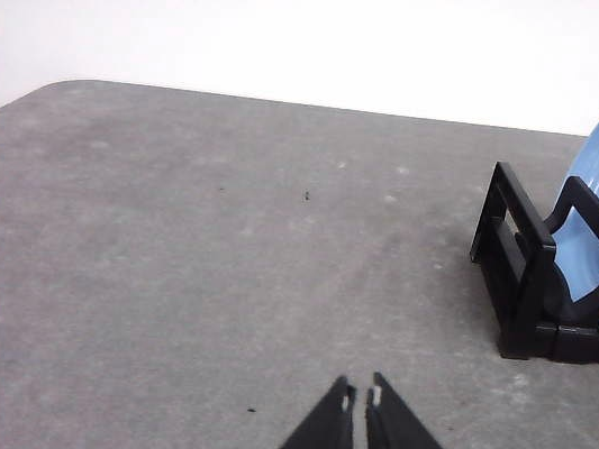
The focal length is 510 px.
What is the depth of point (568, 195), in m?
0.364
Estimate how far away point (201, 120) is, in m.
0.603
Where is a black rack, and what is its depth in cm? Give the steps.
Pixel: (544, 324)
Edge pixels: (583, 363), (598, 198)
Size in the image = √((598 − 583)² + (363 − 198)²) = 166 px
Real size ≈ 10.5 cm
Distance = focal length × real size ÷ size in the image = 510 × 10.5 ÷ 166 = 32.3 cm
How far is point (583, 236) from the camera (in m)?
0.378
